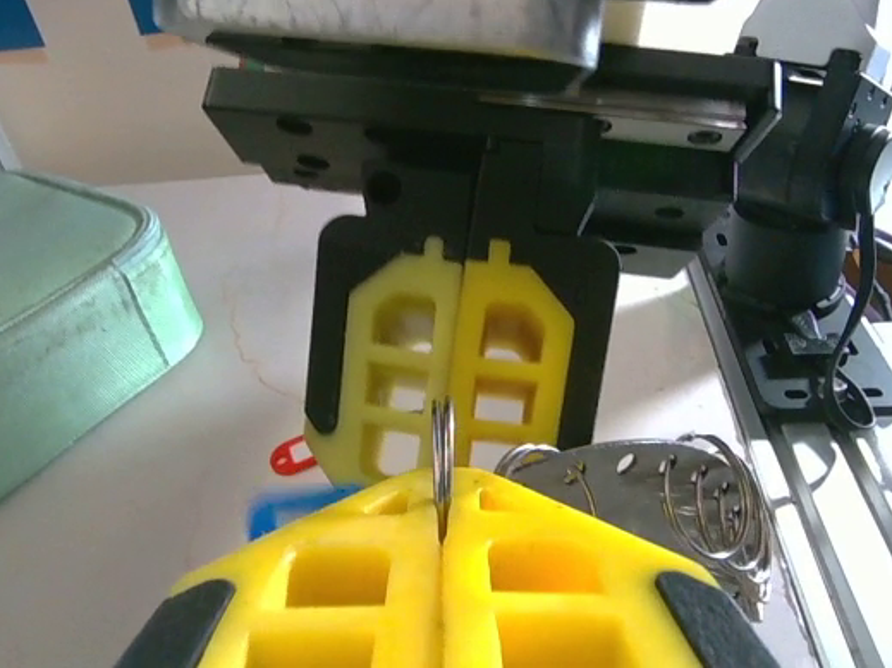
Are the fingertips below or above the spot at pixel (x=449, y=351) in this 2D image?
Below

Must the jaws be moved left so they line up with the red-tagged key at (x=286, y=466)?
Yes

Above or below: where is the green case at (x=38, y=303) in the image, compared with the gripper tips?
Above

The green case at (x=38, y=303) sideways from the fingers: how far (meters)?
Left by 0.216m

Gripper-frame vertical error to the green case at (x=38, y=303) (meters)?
Down by 0.107m

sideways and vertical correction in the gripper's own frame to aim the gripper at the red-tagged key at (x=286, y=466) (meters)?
Left by 0.080m, then down by 0.180m

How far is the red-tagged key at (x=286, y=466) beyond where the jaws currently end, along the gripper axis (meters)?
Roughly 0.200m

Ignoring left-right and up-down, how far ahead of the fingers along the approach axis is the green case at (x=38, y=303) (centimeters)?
Roughly 24.2cm

